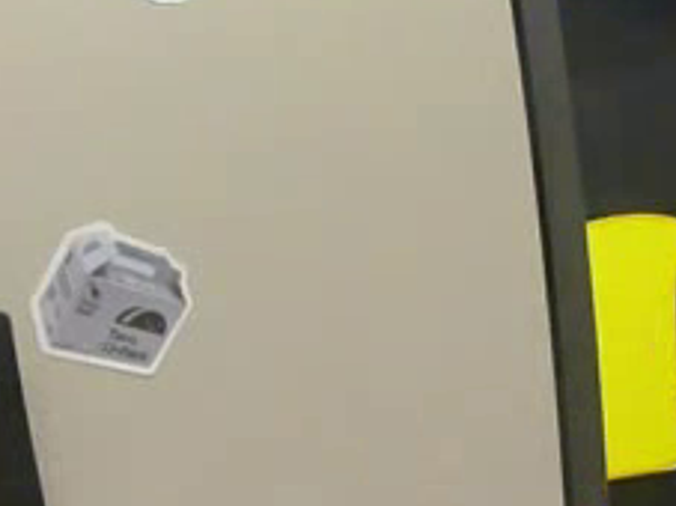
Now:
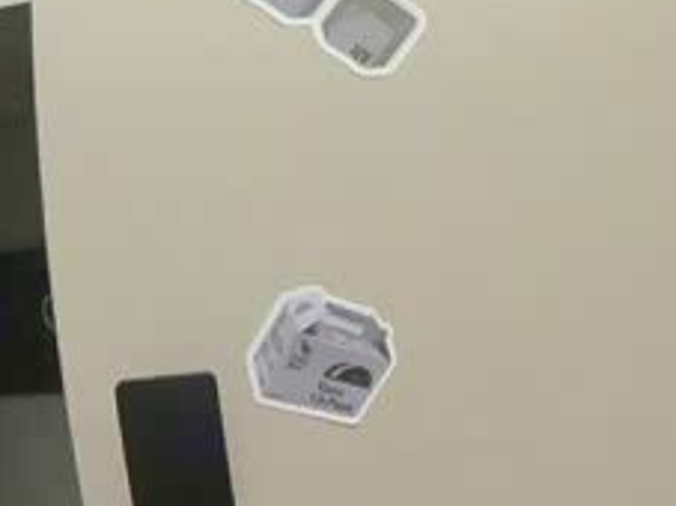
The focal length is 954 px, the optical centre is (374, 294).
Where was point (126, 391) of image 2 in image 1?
out of view
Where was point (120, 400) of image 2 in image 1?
out of view
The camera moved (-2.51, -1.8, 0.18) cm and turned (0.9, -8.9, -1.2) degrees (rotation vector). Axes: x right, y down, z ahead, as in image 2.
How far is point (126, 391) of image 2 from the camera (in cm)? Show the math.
Match in image 1: out of view, so can't triangulate
Depth ≈ 31.4 cm
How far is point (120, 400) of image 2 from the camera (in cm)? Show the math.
Match in image 1: out of view, so can't triangulate
Depth ≈ 31.3 cm
